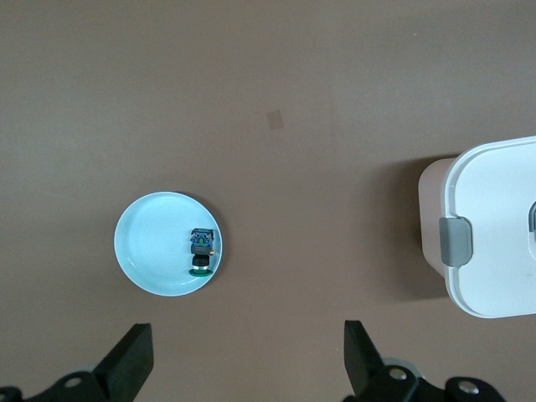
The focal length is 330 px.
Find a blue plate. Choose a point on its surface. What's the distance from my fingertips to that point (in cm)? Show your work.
Where the fingertips would meet: pixel (250, 327), depth ≈ 16.4 cm
Blue plate: pixel (153, 229), depth ≈ 56.1 cm
Forward = object depth − fingertip depth = 56.1 − 16.4 = 39.7 cm
Right of the fingertips ≈ -19.2 cm
Down from the fingertips ≈ -1.9 cm
Total distance = √(forward² + right² + down²) = √(39.7² + (-19.2)² + (-1.9)²) = 44.1 cm
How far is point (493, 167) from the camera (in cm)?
40.2
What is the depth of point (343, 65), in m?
0.525
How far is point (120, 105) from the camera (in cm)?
53.3
